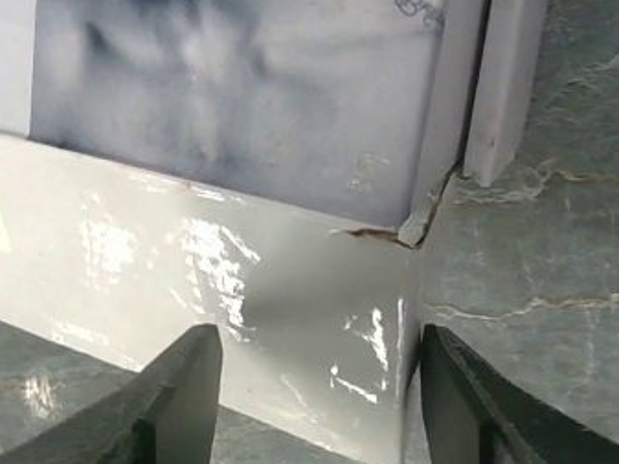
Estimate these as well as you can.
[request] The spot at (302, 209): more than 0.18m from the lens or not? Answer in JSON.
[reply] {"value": false}
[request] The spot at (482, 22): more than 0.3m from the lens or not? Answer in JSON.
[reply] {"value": false}
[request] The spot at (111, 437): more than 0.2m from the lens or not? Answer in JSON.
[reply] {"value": false}
